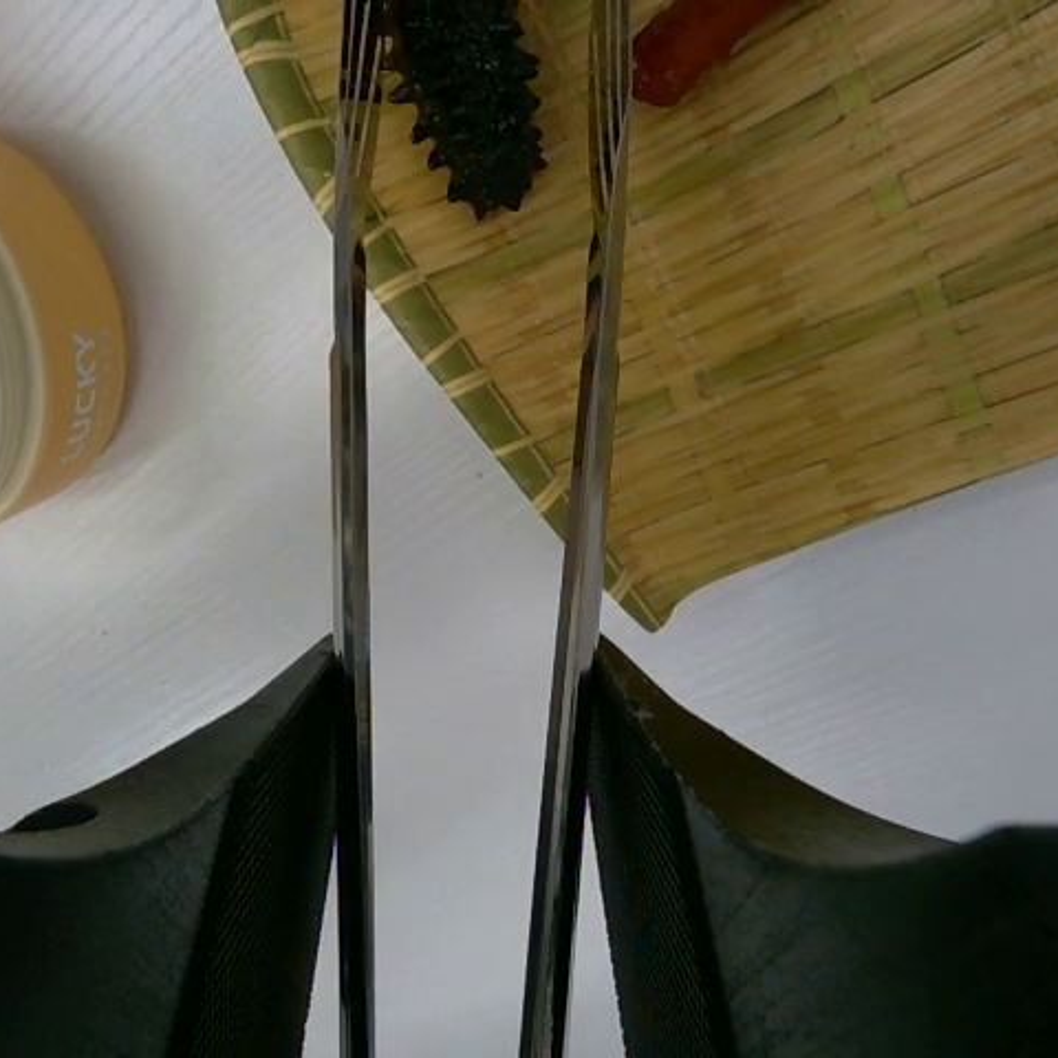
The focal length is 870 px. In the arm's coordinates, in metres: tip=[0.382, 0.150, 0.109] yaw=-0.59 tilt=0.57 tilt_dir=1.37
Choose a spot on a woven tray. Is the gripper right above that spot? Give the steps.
Woven tray: pixel (907, 270)
Going straight down, the gripper lands at: (548, 497)
Error right in the picture ≈ 0.076 m
Error up in the picture ≈ 0.062 m
Picture right, in the arm's axes = (cos(yaw), sin(yaw)) = (cos(-0.59), sin(-0.59)) = (0.831, -0.556)
Picture up, in the arm's axes = (-sin(yaw), cos(yaw)) = (0.556, 0.831)
Move = error right × picture right + error up × picture up = 0.076 × (0.831, -0.556) + 0.062 × (0.556, 0.831) = (0.098, 0.009) m
New position = tip + move = (0.382, 0.150) + (0.098, 0.009) = (0.480, 0.159) m
Length of the move = √(0.098² + 0.009²) = 0.098 m
Lined up (within 0.02 m)? 0.098 ≥ 0.02, so no
